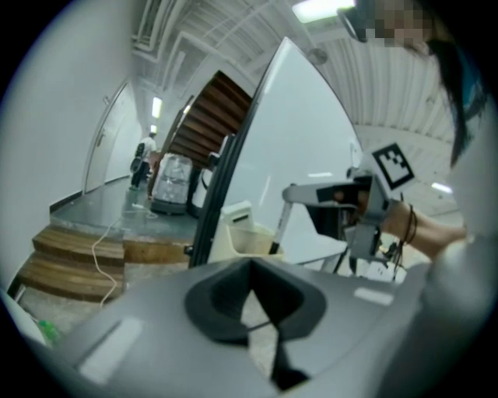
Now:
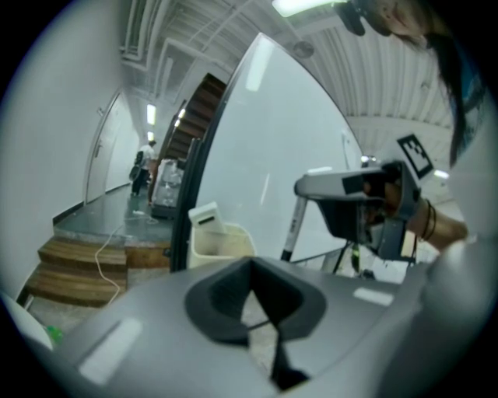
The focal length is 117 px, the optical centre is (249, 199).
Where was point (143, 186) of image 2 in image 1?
[143, 179]
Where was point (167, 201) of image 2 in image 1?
[167, 196]
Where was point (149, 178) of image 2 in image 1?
[149, 172]
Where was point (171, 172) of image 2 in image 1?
[174, 167]
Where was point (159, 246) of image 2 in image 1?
[158, 241]
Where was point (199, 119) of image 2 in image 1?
[205, 115]
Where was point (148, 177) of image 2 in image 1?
[148, 171]
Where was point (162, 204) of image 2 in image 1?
[162, 199]
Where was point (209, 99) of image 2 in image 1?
[218, 96]
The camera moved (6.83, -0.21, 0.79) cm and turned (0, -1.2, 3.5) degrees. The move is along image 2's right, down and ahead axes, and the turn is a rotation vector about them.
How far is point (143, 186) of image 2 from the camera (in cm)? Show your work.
Same point in image 1: (143, 179)
Lens distortion: too large to triangulate
Depth ≈ 310.6 cm
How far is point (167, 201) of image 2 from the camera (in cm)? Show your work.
Same point in image 1: (167, 196)
Lens distortion: too large to triangulate
Depth ≈ 188.1 cm
